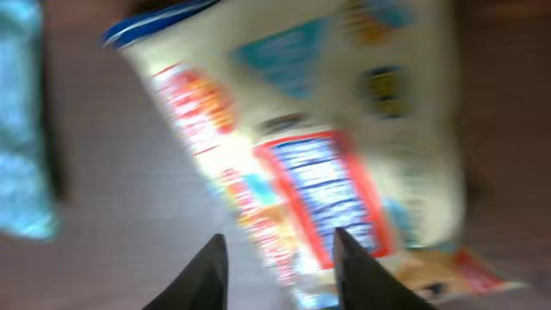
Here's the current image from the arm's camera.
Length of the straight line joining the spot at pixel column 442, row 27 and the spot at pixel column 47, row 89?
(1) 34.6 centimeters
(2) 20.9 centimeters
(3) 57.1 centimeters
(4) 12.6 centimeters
2
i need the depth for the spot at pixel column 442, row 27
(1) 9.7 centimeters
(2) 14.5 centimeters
2
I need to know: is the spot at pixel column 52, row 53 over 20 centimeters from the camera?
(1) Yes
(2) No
2
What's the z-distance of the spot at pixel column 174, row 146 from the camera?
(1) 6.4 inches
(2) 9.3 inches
1
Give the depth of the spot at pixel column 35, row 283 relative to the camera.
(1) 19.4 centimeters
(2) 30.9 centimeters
1
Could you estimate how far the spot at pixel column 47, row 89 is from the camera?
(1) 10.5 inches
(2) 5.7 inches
2
